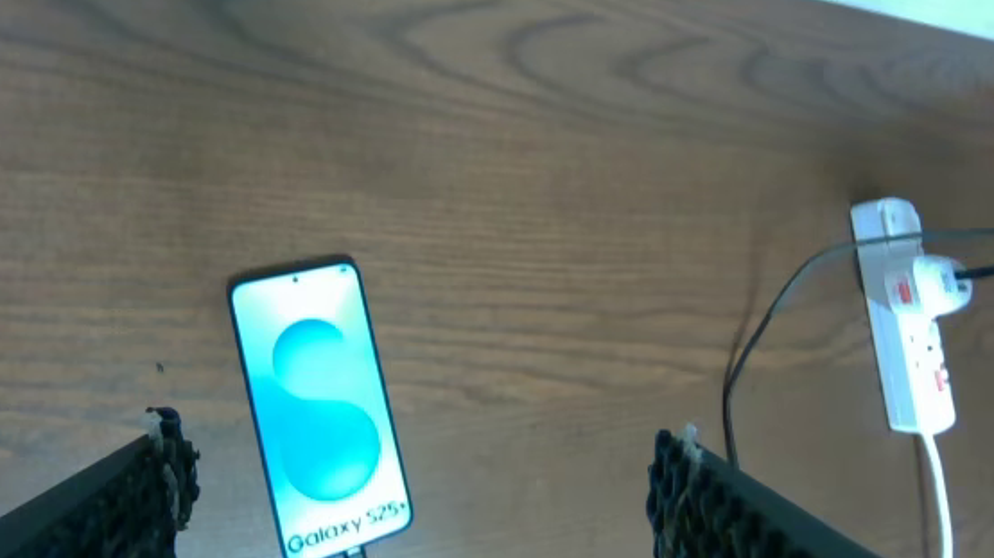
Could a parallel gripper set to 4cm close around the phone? No
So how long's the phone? 16.0cm
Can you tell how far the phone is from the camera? 32.5cm
